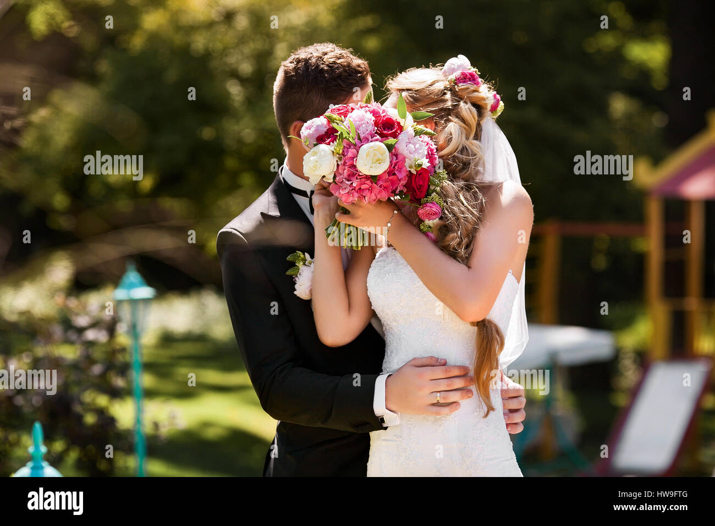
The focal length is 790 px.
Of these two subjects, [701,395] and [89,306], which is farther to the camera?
[701,395]

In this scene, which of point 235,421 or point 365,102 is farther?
point 235,421

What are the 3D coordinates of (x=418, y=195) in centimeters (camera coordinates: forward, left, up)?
(275, -21, 23)

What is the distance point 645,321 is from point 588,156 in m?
7.08

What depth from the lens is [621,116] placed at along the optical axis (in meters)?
12.1

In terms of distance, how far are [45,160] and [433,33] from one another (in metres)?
4.92

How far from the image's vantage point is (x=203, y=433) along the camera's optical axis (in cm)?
983

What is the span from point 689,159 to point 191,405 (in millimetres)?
7129

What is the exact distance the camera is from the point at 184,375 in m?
12.3

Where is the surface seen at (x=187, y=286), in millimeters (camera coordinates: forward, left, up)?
(15148, 3247, -446)

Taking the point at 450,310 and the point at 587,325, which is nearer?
the point at 450,310

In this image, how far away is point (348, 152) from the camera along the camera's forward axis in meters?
2.60

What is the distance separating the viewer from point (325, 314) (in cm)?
270

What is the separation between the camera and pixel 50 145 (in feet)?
31.1

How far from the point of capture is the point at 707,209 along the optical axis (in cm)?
1167

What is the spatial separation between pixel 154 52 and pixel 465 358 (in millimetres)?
7864

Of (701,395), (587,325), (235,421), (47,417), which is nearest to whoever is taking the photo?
(47,417)

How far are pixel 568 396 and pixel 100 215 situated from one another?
7.75 metres

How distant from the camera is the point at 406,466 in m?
2.87

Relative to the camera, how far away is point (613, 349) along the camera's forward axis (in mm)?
12328

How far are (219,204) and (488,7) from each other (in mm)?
4052

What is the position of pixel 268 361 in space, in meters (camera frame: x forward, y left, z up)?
(2.71, 0.30, -0.34)

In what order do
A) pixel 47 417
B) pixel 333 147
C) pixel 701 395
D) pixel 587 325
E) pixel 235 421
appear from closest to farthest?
1. pixel 333 147
2. pixel 47 417
3. pixel 701 395
4. pixel 235 421
5. pixel 587 325
